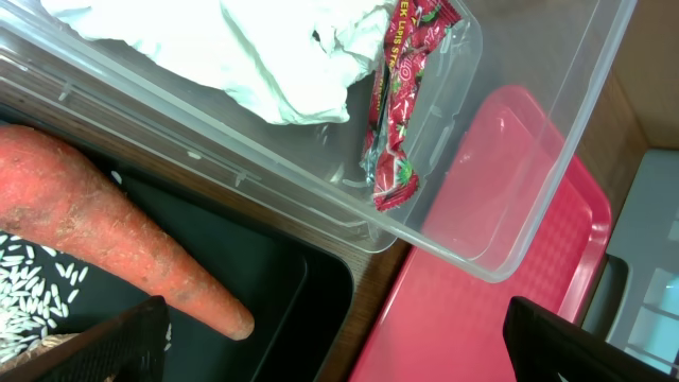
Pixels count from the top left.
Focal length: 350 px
Is the red tray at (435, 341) within a radius of 300 mm around the gripper fingertips?
yes
In the gripper's frame, what's the up/down move from the current aim to the carrot?
In the gripper's frame, the carrot sits relative to its pointing line, up or down, at 11 mm up.
From the jaws, how far left or right is the red wrapper at (425, 17)?
The lateral offset of the red wrapper at (425, 17) from the gripper fingertips is 48 mm to the right.
